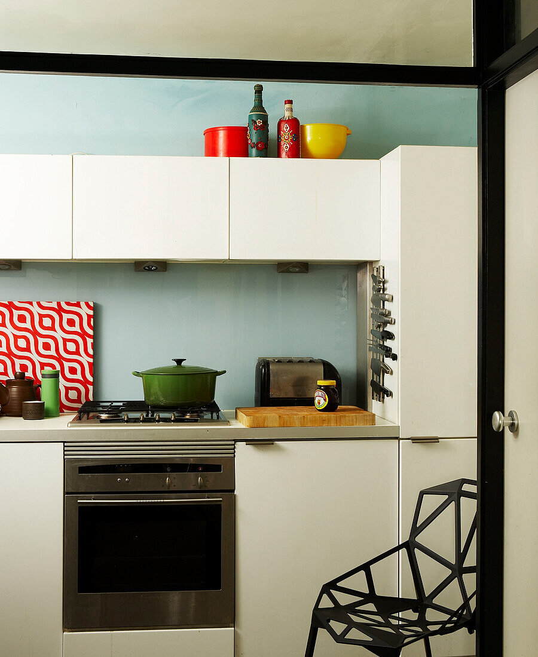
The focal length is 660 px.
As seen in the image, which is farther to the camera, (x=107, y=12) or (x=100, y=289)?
(x=100, y=289)

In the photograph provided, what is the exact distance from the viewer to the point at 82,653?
7.77 feet

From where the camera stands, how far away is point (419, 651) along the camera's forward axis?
2439 mm

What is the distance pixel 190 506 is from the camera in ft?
7.97

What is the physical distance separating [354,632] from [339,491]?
0.54 meters

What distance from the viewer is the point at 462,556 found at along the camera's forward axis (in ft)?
6.54

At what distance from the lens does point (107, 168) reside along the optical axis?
2600 mm

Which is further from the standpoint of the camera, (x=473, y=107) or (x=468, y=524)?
(x=473, y=107)

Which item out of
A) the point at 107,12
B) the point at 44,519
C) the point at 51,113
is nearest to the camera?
the point at 107,12

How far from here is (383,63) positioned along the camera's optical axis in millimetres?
1714

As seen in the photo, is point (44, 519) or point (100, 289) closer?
point (44, 519)

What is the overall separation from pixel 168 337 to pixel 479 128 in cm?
170

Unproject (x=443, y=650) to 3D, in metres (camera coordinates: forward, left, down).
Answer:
(2.47, -0.65, 1.21)

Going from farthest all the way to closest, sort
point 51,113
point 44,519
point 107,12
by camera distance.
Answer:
1. point 51,113
2. point 44,519
3. point 107,12

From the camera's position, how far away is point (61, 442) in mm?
2379

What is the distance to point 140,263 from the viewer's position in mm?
2902

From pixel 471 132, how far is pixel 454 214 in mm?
816

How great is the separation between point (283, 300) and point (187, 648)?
148 centimetres

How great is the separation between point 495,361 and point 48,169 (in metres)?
1.84

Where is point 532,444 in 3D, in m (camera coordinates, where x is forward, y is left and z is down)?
(1.59, -0.64, 0.28)

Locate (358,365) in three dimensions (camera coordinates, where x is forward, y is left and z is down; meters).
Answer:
(3.03, -0.41, 0.17)

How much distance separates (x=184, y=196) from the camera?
2625 mm

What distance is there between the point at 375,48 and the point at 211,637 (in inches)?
80.6
